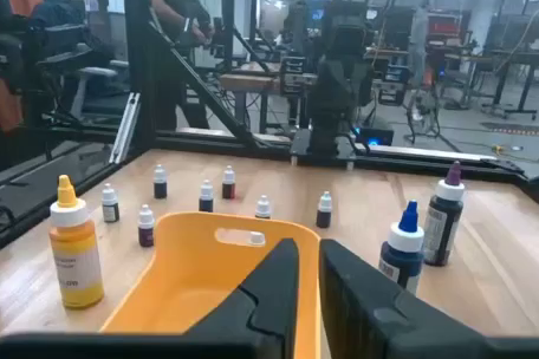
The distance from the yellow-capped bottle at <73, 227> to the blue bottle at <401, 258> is 27 cm.
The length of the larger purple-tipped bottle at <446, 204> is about 12 cm.
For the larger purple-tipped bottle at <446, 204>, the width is 3 cm.
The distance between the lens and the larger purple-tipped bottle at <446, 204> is 41 cm.
